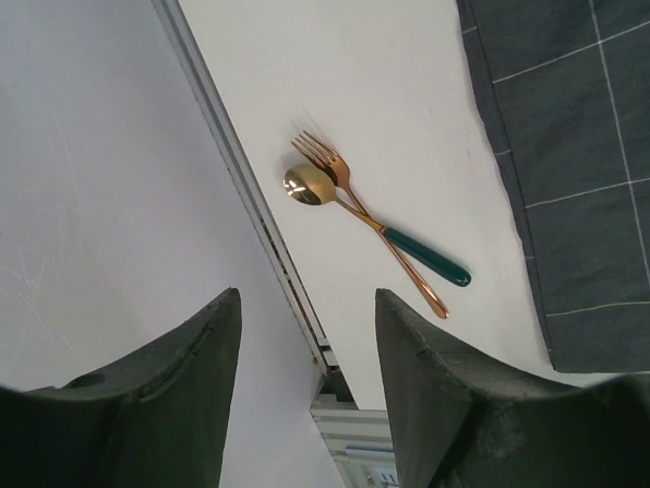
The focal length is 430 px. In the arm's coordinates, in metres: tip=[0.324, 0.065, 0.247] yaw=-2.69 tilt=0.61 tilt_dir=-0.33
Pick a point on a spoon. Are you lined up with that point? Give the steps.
Spoon: pixel (308, 185)
Going straight down, the gripper lands at: (439, 150)
Error right in the image ≈ -0.106 m
Error up in the image ≈ -0.037 m
Image right, in the arm's axes = (cos(yaw), sin(yaw)) = (cos(-2.69), sin(-2.69)) = (-0.900, -0.436)
Image up, in the arm's axes = (-sin(yaw), cos(yaw)) = (0.436, -0.900)
Move = error right × image right + error up × image up = -0.106 × (-0.900, -0.436) + (-0.037) × (0.436, -0.900) = (0.079, 0.080) m
Goal = tip + move = (0.324, 0.065) + (0.079, 0.080) = (0.403, 0.145) m
Length of the move = √(0.079² + 0.080²) = 0.112 m
Lined up (within 0.02 m)? 0.112 ≥ 0.02, so no
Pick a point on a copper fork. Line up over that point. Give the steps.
Copper fork: pixel (317, 152)
Going straight down, the gripper lands at: (439, 150)
Error right in the image ≈ -0.105 m
Error up in the image ≈ -0.012 m
Image right, in the arm's axes = (cos(yaw), sin(yaw)) = (cos(-2.69), sin(-2.69)) = (-0.900, -0.436)
Image up, in the arm's axes = (-sin(yaw), cos(yaw)) = (0.436, -0.900)
Move = error right × image right + error up × image up = -0.105 × (-0.900, -0.436) + (-0.012) × (0.436, -0.900) = (0.089, 0.057) m
Goal = tip + move = (0.324, 0.065) + (0.089, 0.057) = (0.413, 0.122) m
Length of the move = √(0.089² + 0.057²) = 0.106 m
Lined up before the move (within 0.02 m)? 0.106 ≥ 0.02, so no
